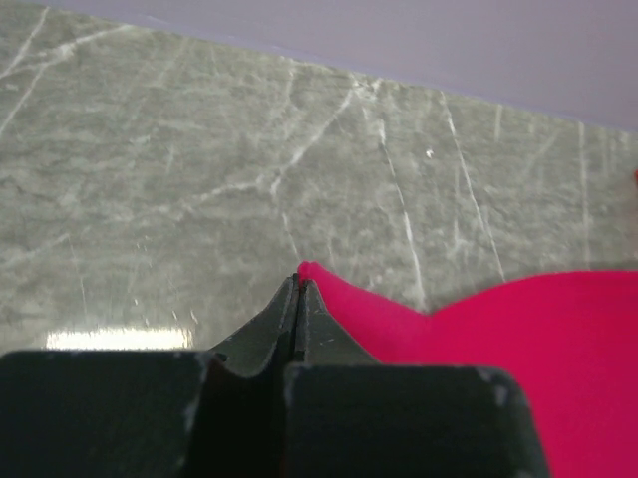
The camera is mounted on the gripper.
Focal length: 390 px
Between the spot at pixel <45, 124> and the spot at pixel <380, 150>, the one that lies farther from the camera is the spot at pixel <380, 150>.
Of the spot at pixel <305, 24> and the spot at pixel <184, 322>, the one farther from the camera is the spot at pixel <305, 24>.
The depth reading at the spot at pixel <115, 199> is 32 centimetres.
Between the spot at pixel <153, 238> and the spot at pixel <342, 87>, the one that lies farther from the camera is the spot at pixel <342, 87>.
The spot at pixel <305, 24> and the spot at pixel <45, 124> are 25 centimetres apart.
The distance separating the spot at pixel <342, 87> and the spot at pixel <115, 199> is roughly 26 centimetres.
